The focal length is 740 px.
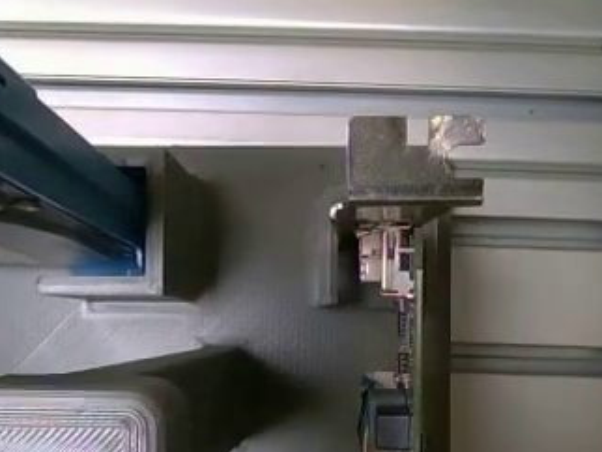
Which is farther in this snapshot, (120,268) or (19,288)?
(19,288)

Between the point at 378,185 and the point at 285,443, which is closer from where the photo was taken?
the point at 378,185

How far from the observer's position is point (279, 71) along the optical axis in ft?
0.781

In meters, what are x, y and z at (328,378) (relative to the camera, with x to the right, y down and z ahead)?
(0.008, 0.046, 0.217)

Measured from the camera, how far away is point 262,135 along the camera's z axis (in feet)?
0.772

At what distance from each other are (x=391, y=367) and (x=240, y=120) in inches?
3.54

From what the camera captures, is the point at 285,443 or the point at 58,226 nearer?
the point at 58,226

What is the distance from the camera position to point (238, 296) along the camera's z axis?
22.2 cm

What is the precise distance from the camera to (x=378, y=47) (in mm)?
237

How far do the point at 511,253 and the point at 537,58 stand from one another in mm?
61

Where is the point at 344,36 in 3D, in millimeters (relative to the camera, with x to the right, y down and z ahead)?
(14, -58, 239)

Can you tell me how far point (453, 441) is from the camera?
0.219 meters

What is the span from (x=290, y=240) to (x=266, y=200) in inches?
0.56

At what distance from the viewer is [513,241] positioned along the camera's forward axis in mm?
227

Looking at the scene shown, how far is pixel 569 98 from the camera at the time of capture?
23.2 cm

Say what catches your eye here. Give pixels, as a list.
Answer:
- thin flat green gpu card (430, 428)

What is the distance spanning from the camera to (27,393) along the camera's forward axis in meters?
0.083

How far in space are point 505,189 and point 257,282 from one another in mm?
82
